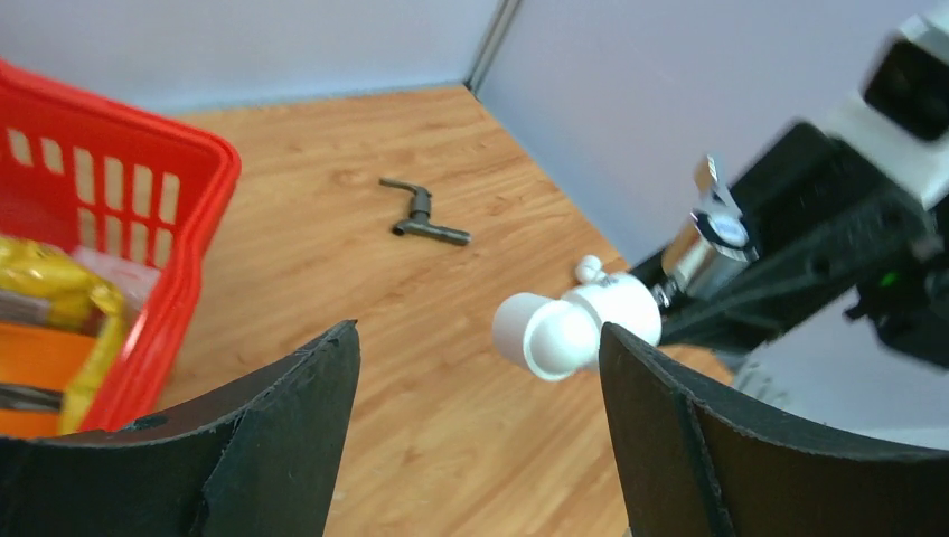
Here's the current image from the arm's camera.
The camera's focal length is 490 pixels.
Q: Should the TCP slide left or right to align with the white fitting at pixel (545, 329)?
A: Looks like right.
Q: How deep is the white fitting at pixel (545, 329) relative to the fingertips, in the gripper's pointing direction?
A: 2.4cm more.
